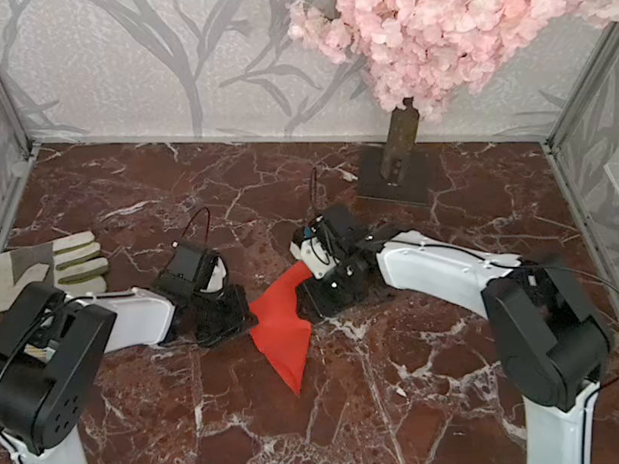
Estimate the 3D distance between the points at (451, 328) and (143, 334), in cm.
55.0
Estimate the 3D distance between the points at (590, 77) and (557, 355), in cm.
79.6
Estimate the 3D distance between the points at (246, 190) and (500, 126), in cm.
60.1
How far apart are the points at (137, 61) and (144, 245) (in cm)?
36.7
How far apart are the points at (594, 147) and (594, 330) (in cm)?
75.6
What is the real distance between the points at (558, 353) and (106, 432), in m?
0.64
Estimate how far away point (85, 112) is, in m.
1.22
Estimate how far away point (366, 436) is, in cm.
84.0
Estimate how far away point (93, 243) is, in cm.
105.1
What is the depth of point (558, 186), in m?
1.17
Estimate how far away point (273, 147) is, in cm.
122.5
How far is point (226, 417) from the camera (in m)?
0.86
